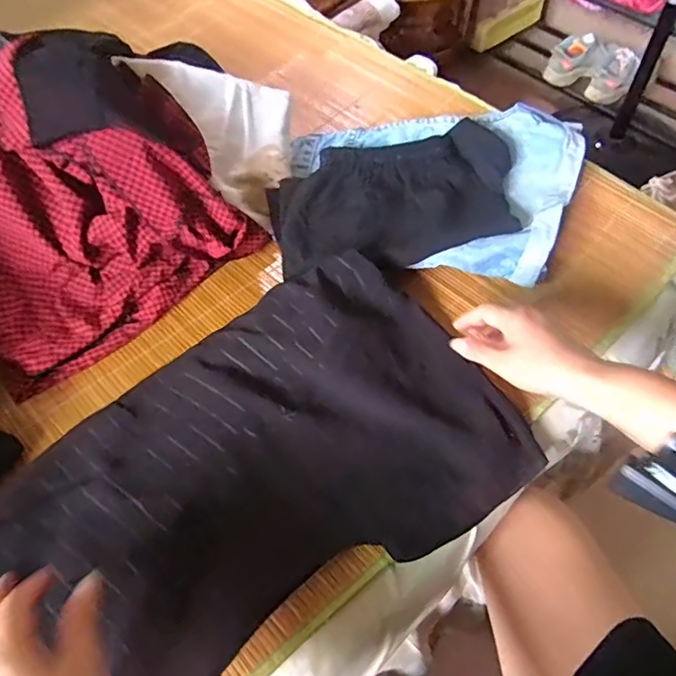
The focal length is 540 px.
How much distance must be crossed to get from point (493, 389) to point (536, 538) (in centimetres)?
14.5

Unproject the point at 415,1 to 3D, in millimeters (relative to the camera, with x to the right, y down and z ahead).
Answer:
(202, -865, 1388)

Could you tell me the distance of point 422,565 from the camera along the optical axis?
458 millimetres

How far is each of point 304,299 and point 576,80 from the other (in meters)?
1.46

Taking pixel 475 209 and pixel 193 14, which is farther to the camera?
pixel 193 14

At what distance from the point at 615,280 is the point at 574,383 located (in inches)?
10.08

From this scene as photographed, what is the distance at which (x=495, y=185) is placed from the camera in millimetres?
625

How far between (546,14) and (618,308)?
179.6 centimetres

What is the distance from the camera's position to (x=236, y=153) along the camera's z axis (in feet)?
2.04

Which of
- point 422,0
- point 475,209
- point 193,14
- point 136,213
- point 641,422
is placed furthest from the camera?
point 422,0

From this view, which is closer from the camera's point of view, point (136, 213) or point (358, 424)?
point (358, 424)

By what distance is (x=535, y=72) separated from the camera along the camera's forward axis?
169.5 cm

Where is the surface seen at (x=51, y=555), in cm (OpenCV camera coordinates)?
(-23.0, 17.6, 44.4)

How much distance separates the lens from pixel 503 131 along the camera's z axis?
678mm

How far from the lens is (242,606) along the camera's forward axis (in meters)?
0.43

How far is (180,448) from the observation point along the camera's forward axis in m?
0.49

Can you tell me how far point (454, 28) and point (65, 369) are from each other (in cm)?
142.6

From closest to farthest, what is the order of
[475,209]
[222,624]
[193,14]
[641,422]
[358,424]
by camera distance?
[641,422] → [222,624] → [358,424] → [475,209] → [193,14]

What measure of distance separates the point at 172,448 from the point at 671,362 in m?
0.61

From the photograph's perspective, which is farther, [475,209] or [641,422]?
[475,209]

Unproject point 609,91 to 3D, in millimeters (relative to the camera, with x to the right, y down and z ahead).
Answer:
(758, -688, 1478)

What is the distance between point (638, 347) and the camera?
1.892 feet

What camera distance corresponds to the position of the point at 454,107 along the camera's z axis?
2.458 ft
